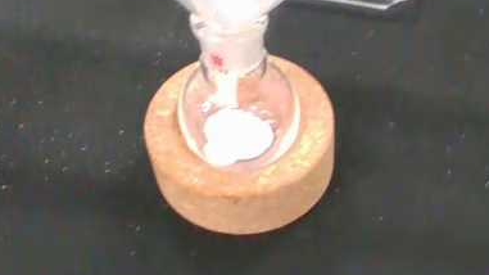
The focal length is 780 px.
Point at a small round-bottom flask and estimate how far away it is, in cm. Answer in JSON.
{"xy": [236, 102], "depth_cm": 30.4}
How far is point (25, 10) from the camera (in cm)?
40.1
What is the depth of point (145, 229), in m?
0.330
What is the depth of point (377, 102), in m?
0.378
